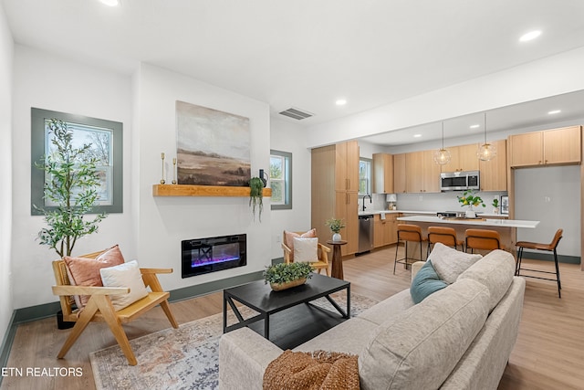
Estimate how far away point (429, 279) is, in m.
2.102
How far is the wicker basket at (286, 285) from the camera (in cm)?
249.8
